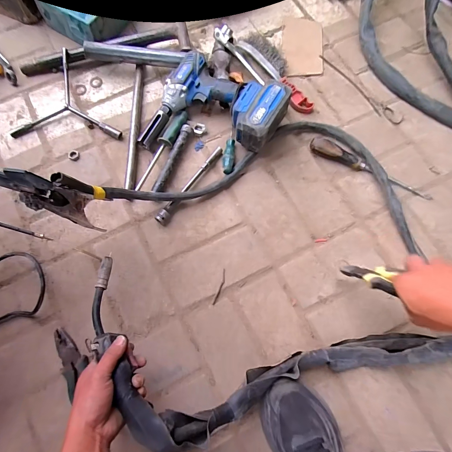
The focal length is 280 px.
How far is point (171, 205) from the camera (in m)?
0.542
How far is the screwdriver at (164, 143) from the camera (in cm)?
56.5
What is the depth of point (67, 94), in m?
0.573
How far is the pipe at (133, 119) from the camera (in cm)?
58.7
